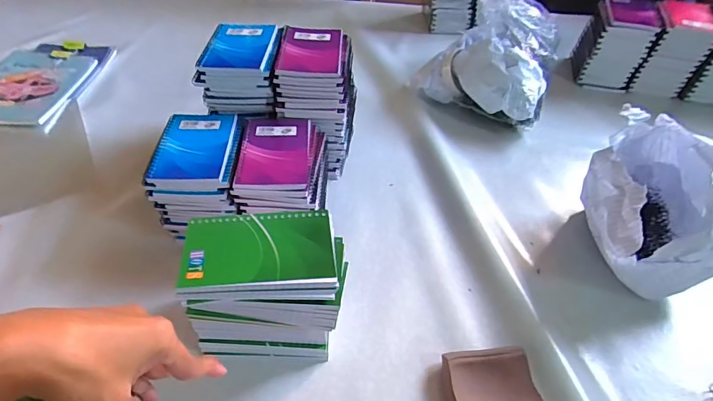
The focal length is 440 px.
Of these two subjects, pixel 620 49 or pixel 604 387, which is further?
pixel 620 49

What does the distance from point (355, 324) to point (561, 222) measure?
13.26 inches

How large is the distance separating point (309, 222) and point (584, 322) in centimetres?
34.9

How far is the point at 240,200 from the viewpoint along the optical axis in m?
0.501

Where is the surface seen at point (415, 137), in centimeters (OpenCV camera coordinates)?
(9.9, -10.6, 75.5)

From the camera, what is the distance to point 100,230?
0.566 meters

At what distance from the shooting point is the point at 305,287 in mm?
357

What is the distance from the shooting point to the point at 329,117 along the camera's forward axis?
593mm

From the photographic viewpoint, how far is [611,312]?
0.525m

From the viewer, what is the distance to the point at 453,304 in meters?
0.512

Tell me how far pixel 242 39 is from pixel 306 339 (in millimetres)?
420

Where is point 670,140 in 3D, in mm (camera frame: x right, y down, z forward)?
(416, -78, 600)

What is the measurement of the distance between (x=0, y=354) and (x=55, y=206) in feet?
1.552

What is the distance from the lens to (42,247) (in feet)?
1.746

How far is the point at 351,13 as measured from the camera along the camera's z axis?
1151mm

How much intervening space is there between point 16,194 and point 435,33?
925mm

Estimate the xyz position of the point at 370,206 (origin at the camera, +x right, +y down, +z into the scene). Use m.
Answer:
(0.019, 0.010, 0.634)

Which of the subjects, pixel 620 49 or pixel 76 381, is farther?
pixel 620 49

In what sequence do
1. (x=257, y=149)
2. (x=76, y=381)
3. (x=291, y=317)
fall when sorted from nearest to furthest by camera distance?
(x=76, y=381)
(x=291, y=317)
(x=257, y=149)

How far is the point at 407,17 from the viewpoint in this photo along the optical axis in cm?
115.4

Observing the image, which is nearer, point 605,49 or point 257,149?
point 257,149

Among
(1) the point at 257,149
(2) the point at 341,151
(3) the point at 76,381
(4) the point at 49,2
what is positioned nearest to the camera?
(3) the point at 76,381

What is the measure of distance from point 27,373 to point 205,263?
173 millimetres
